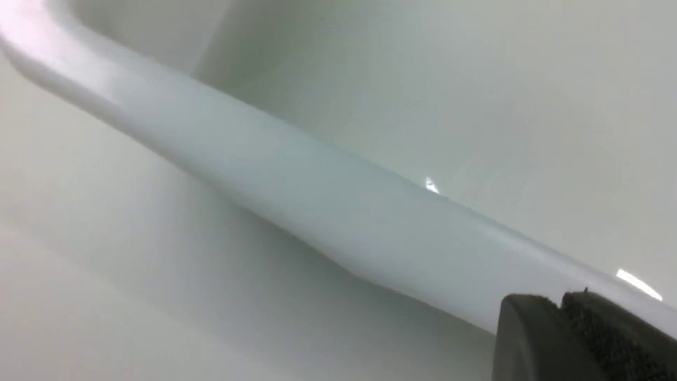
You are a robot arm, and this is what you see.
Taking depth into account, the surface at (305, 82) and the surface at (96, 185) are 12 centimetres apart.
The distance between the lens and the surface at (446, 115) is 34 centimetres.
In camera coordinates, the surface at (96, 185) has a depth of 31 centimetres.
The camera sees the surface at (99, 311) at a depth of 30 centimetres.
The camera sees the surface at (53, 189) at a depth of 31 centimetres.
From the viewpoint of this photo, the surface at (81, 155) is 31 centimetres away.
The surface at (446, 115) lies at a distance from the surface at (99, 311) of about 20 centimetres.
